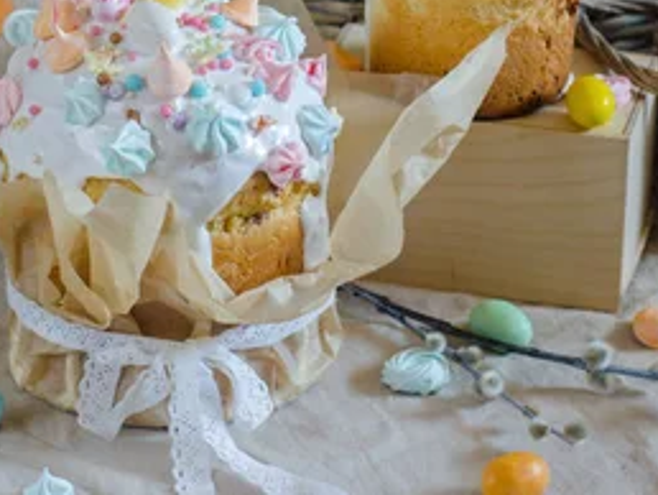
The scene depth at the parchment paper wrapper @ (141, 228) is 101.0 centimeters.
The spot at (582, 264) is at a depth of 115.5 centimeters.
The distance between the lens and the wooden box @ (526, 205) is 115.1 centimeters.
By my estimate, the spot at (549, 332) is 113.9 centimeters from the camera.
